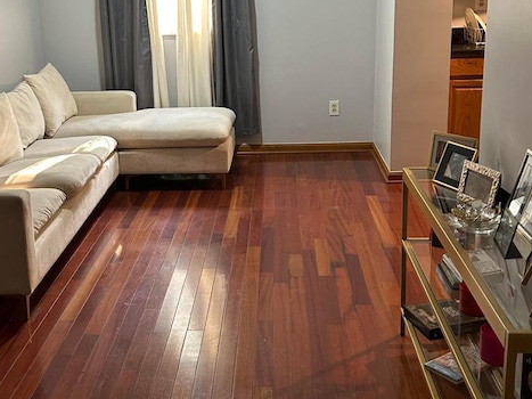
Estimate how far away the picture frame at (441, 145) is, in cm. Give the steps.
Endpoints: (430, 150), (477, 150)
Actual size ~ 18.4 cm
Size in pixels = 477 - 430 = 47 px
Focal length ~ 730 px
Depth = focal length * actual size / size in pixels = 730 * 18.4 / 47 = 285.8 cm
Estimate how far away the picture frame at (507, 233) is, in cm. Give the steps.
Endpoints: (508, 206), (514, 259)
Actual size ~ 15.6 cm
Size in pixels = sqrt((514 - 508)**2 + (259 - 206)**2) = 53 px
Depth = focal length * actual size / size in pixels = 730 * 15.6 / 53 = 214.9 cm
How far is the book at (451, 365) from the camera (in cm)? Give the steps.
Endpoints: (427, 368), (476, 347)
Actual size ~ 18.7 cm
Size in pixels = sqrt((476 - 427)**2 + (368 - 347)**2) = 53 px
Depth = focal length * actual size / size in pixels = 730 * 18.7 / 53 = 257.6 cm
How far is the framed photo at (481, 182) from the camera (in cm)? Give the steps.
Endpoints: (484, 165), (474, 205)
Actual size ~ 13.4 cm
Size in pixels = sqrt((484 - 474)**2 + (205 - 165)**2) = 41 px
Depth = focal length * actual size / size in pixels = 730 * 13.4 / 41 = 238.6 cm
